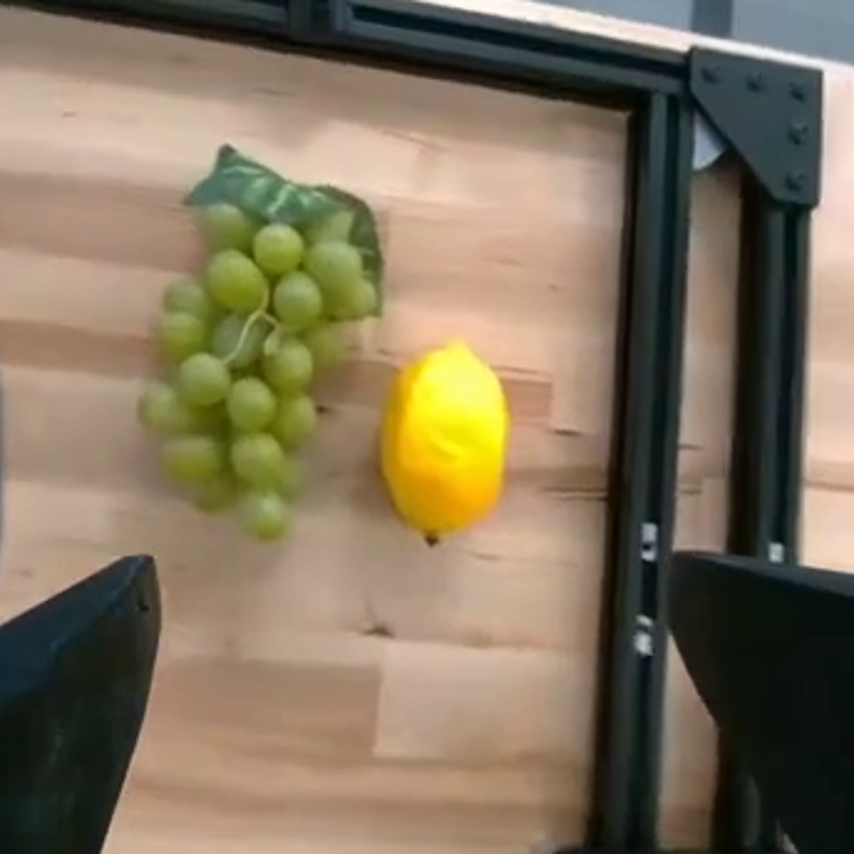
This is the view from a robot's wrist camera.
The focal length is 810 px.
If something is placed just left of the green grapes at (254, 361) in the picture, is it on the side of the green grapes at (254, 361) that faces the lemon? no
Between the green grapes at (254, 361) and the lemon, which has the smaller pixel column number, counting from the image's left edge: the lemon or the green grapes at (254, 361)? the green grapes
